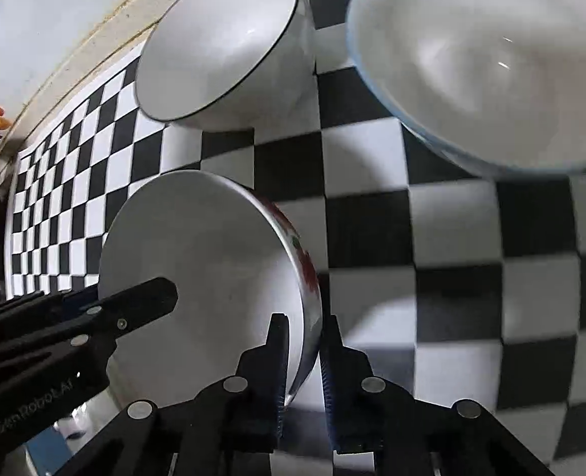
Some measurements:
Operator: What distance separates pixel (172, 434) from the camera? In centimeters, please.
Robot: About 6.1 centimeters.
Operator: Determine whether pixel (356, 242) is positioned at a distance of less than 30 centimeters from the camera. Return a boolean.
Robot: True
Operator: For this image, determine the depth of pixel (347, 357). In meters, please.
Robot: About 0.089 meters.
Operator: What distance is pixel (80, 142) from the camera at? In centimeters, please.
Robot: About 30.0 centimeters.
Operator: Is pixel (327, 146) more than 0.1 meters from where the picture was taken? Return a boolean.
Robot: True
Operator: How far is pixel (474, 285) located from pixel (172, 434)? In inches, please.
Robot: About 5.3 inches.
